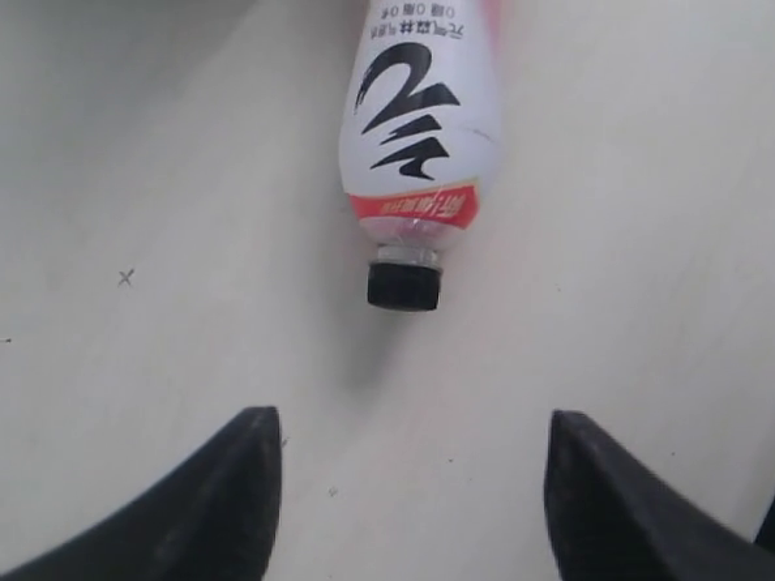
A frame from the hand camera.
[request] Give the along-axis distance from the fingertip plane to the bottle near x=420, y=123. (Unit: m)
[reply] 0.144 m
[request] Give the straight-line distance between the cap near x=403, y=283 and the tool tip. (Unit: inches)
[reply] 5.5 in
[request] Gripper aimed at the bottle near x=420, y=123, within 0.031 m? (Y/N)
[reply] N
